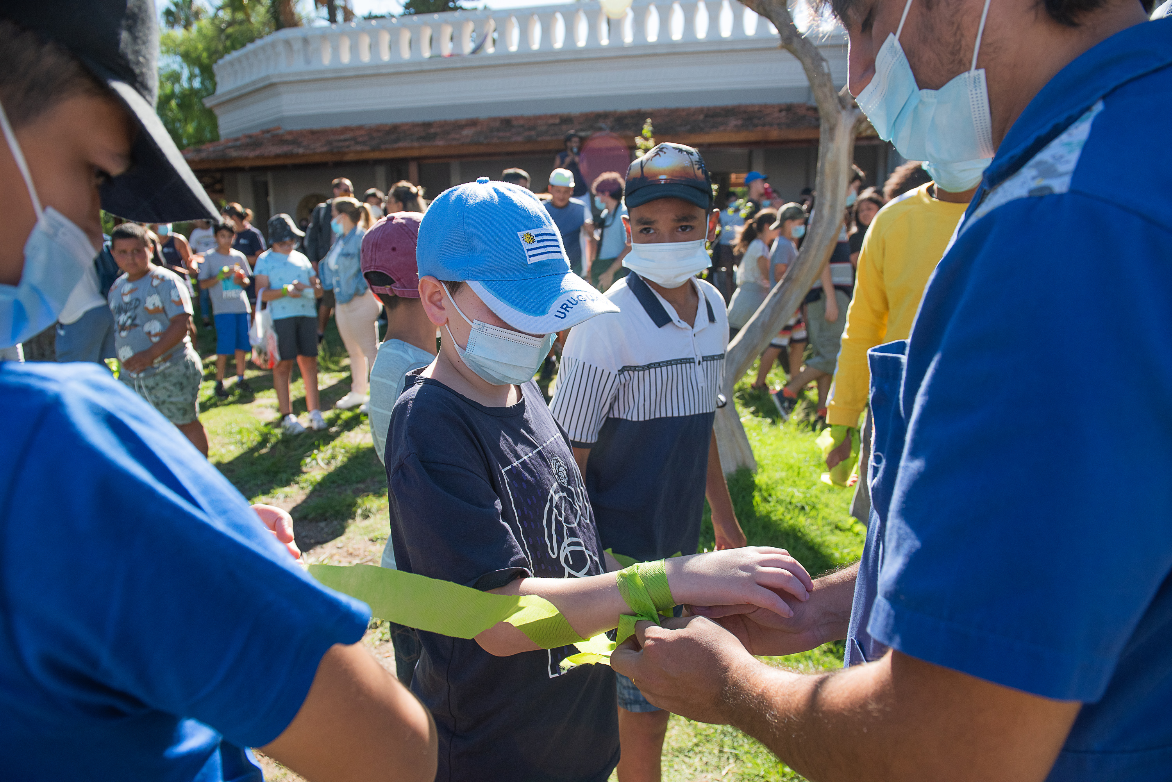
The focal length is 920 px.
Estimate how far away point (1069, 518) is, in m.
0.560
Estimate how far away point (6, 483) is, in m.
0.535
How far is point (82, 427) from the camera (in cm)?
54.8
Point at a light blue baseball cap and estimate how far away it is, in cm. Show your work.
Position in the image: (505, 257)
Edges: (433, 200), (590, 318)
Apparent span = √((590 - 433)² + (318 - 200)²) = 196 px
Physical span ≈ 21.6 cm
Depth = focal length × physical span / apparent span = 920 × 21.6 / 196 = 101.4 cm
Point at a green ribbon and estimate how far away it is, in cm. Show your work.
Position in the image: (498, 609)
Edges: (312, 574), (667, 612)
Apparent span = √((667 - 312)² + (612 - 574)²) = 357 px
Physical span ≈ 35.4 cm
Depth = focal length × physical span / apparent span = 920 × 35.4 / 357 = 91.2 cm
